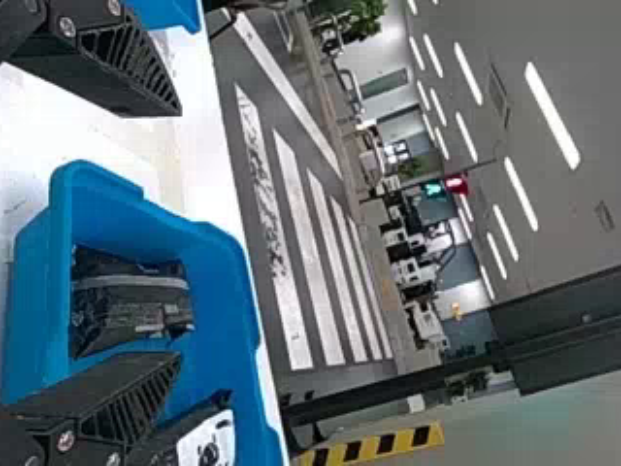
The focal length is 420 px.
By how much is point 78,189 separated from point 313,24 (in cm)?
821.3

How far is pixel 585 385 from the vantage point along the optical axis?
1996 millimetres

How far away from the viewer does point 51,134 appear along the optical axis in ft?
1.242

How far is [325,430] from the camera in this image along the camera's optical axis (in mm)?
2803

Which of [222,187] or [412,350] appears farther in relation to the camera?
[412,350]

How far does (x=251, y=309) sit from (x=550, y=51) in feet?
14.874

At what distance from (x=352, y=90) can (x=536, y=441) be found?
6510mm

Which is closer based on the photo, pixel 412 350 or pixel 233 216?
pixel 233 216

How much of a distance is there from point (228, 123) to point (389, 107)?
5064 millimetres

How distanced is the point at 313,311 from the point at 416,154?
4790 millimetres

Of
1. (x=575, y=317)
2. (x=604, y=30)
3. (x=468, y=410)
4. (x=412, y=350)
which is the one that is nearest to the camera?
(x=575, y=317)

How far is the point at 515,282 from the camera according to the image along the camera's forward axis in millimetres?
7415

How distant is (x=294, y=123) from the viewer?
4.941 metres

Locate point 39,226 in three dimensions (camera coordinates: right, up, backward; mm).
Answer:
(-169, 4, -272)

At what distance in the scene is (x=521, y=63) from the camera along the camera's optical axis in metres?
4.635

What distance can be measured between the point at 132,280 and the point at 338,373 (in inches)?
133.07

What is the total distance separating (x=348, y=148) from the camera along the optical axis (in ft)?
24.780

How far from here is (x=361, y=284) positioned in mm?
5872

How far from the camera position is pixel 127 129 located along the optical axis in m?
0.485

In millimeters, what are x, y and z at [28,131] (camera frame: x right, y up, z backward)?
(-231, 84, -357)

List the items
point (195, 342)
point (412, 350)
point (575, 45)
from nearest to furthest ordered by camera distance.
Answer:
point (195, 342), point (575, 45), point (412, 350)

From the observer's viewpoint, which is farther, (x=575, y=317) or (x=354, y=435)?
(x=354, y=435)

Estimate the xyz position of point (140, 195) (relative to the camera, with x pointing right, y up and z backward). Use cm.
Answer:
(-13.5, 3.0, -34.3)
